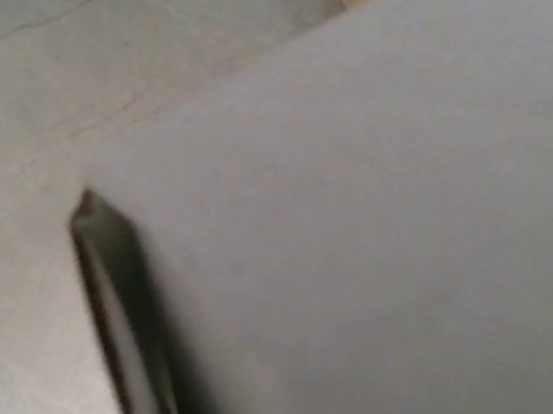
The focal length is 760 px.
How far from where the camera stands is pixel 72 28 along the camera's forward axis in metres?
0.219

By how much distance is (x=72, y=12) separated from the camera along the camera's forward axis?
21.9 centimetres

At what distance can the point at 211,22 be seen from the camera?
0.242 meters

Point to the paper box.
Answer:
(509, 266)

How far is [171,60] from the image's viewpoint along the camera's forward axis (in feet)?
0.772

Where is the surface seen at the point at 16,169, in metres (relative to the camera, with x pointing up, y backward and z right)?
(0.010, -0.214, -0.073)

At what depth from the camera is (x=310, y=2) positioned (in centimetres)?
26.0

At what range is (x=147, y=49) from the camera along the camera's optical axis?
231 mm

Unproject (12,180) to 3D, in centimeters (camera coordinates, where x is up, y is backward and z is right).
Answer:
(0.7, -21.3, -7.5)

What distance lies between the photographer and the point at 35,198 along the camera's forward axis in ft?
0.712

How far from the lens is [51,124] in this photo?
21.8 centimetres
